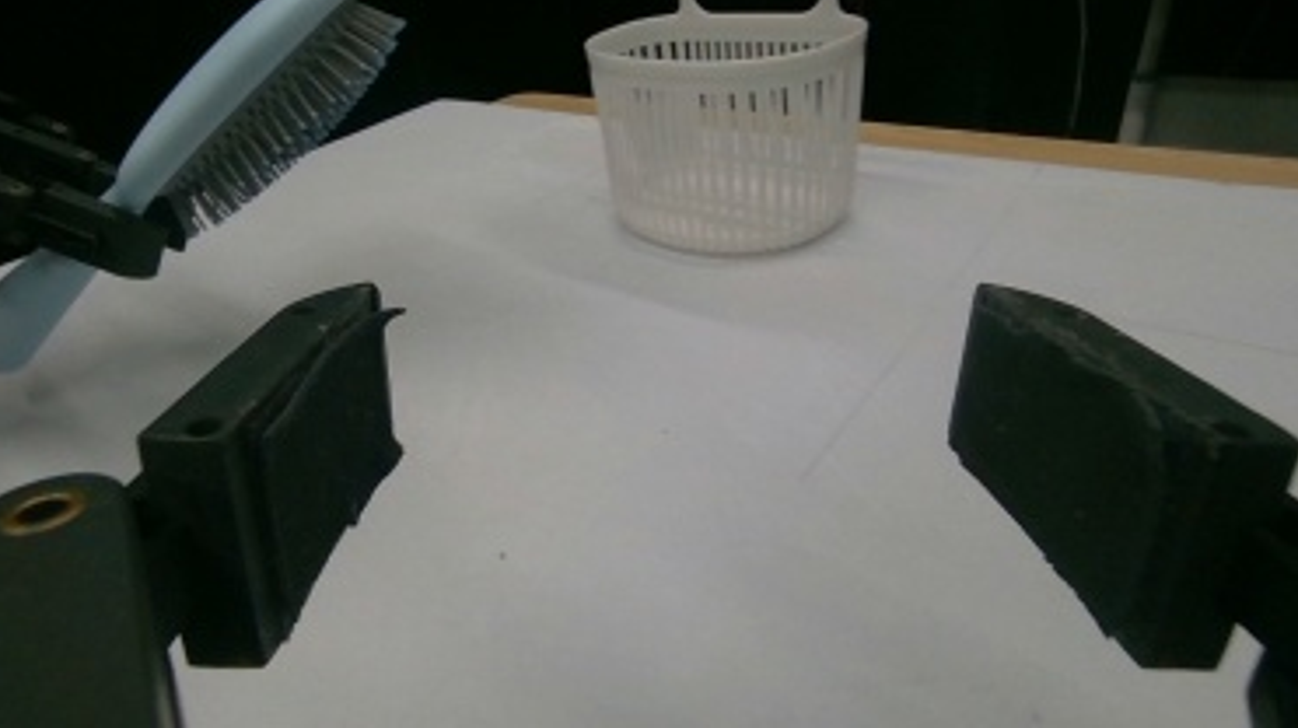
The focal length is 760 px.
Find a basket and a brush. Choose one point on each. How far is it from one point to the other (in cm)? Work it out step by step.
Basket: pixel (729, 134), depth ≈ 32.8 cm
Brush: pixel (246, 61), depth ≈ 24.9 cm
Gap across the image ≈ 17.1 cm
Depth gap = 32.8 − 24.9 = 7.9 cm
Distance = √(gap across the image² + depth gap²) = √(17.1² + 7.9²) = 18.8 cm
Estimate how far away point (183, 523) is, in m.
0.066
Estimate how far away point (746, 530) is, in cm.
21.8
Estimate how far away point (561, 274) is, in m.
0.372
